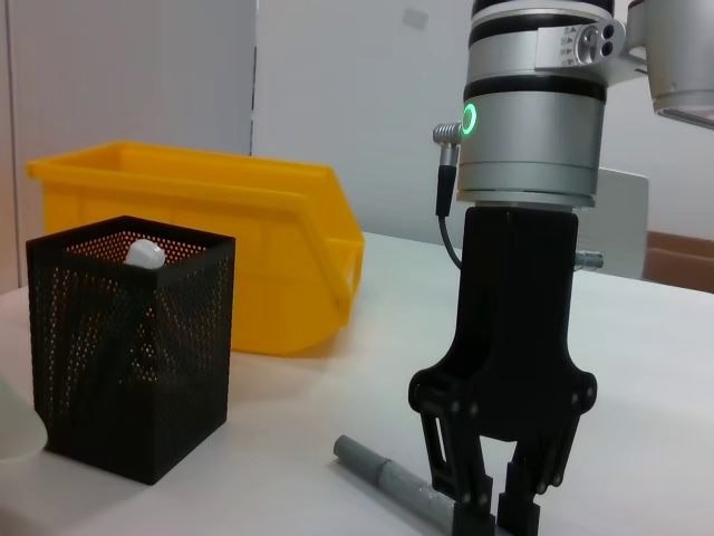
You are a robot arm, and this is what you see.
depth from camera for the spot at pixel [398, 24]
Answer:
86.2 cm.
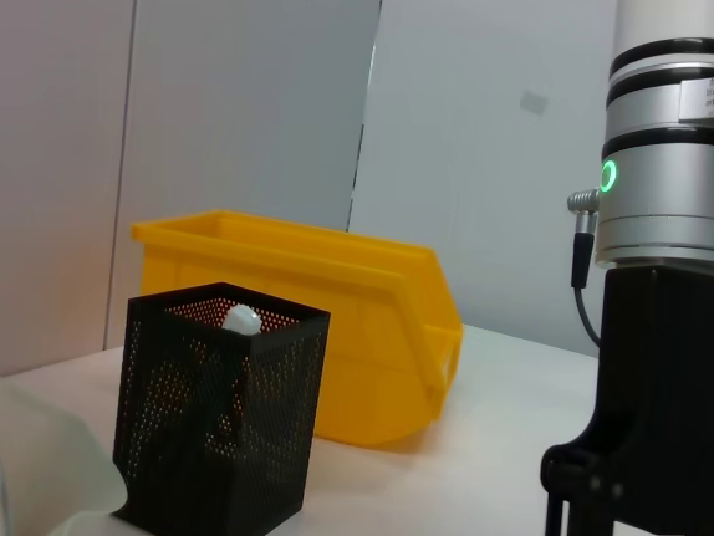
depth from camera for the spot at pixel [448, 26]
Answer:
91.2 cm.
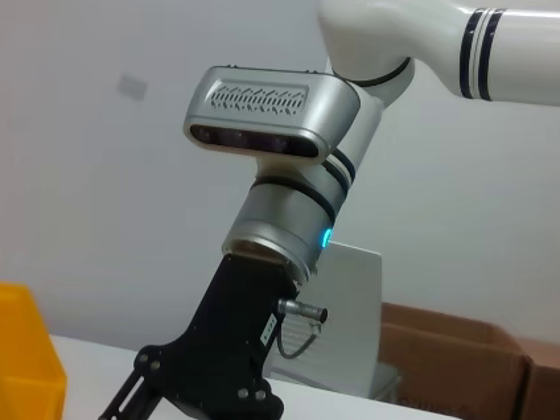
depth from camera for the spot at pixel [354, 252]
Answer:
174.3 cm.
